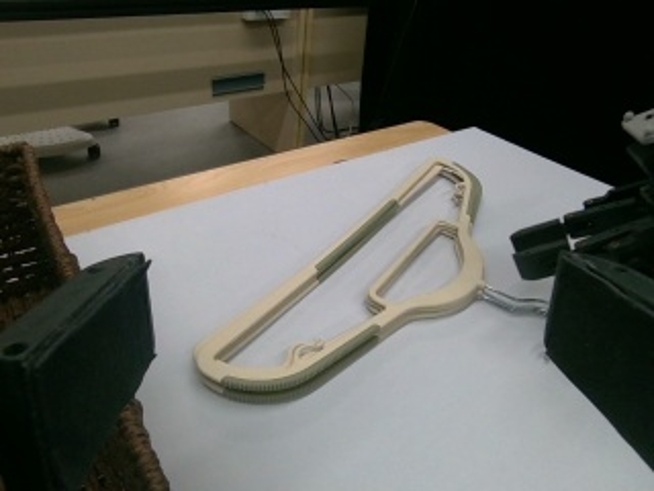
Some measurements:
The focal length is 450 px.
1. Estimate the distance between the camera and point column 160, row 365.
0.298 meters
2. What distance is point column 483, row 269 from the camera at?
0.419 meters
3. Please estimate how far point column 197, row 197 lies from point column 403, row 432.
0.353 meters
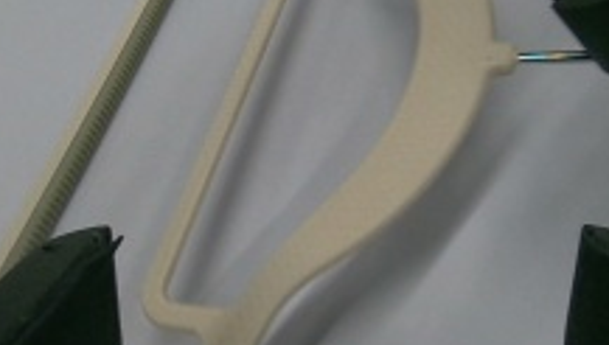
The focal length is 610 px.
4. Estimate the distance between the camera and the ribbed grey grip strip @ column 94, row 130.
0.190 meters
5. What distance is point column 279, row 119 from the camera at?
0.189 meters
6. Please estimate how far the ribbed grey grip strip @ column 94, row 130 lies from point column 324, row 242.
0.086 meters
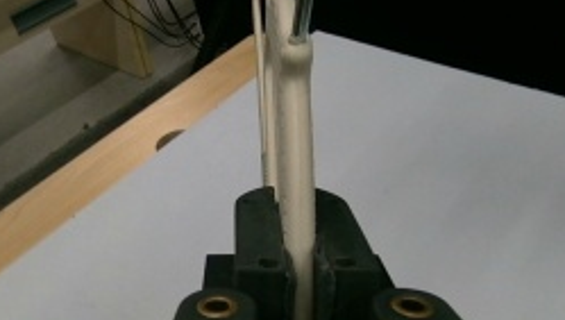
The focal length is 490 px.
7. Estimate the distance between the camera and point column 105, row 119.
1.610 meters
8. What distance is point column 107, row 205 from the camera at?
0.449 meters
9. Please estimate how far point column 327, row 112 lies from point column 5, row 221.
0.349 meters
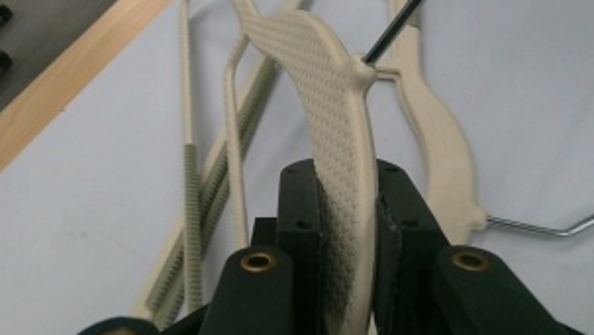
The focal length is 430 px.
10. Estimate the distance between the camera and point column 391, row 0.
0.247 meters
11. What distance is point column 591, row 281 from the camera at?
0.149 meters
12. Please estimate how far point column 445, row 277 lies from point column 591, row 281.
0.117 meters
